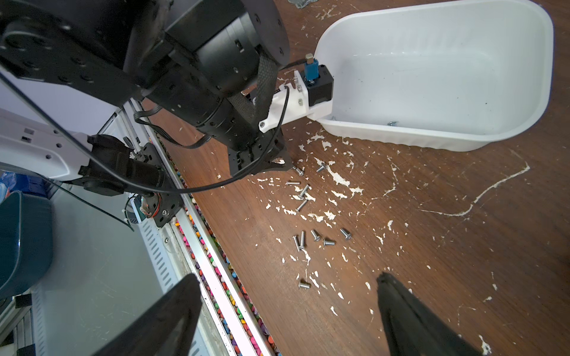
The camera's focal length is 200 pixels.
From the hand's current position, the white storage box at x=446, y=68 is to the right.
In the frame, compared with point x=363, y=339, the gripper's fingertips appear higher.
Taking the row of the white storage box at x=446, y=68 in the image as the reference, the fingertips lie below it.
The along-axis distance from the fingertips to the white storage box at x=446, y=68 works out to 252 mm.
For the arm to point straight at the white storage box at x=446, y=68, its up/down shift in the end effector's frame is 85 mm up.
